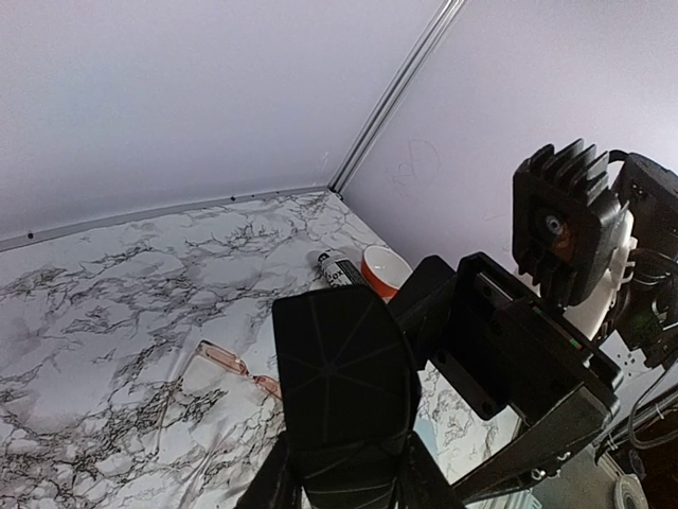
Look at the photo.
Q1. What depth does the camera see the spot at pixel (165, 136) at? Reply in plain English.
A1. It's 49.4 centimetres away.

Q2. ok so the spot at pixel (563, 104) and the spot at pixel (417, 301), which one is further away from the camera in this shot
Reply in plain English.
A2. The spot at pixel (563, 104) sits farther back.

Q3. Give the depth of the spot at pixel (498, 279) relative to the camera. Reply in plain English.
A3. Depth: 16.9 centimetres.

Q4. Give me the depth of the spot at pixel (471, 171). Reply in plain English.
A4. Close to 77.8 centimetres.

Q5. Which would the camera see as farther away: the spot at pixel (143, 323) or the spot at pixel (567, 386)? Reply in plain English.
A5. The spot at pixel (143, 323) lies farther out.

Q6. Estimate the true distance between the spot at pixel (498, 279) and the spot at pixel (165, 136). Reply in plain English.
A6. That's roughly 52.8 centimetres.

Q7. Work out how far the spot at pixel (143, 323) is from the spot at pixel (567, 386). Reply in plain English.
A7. 45.2 centimetres

